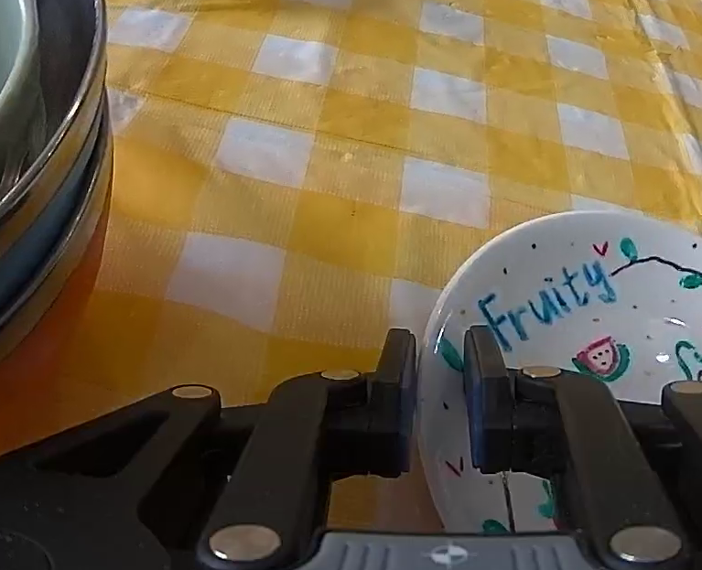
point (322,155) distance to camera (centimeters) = 22.6
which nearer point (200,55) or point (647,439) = point (647,439)
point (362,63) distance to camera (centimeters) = 26.0
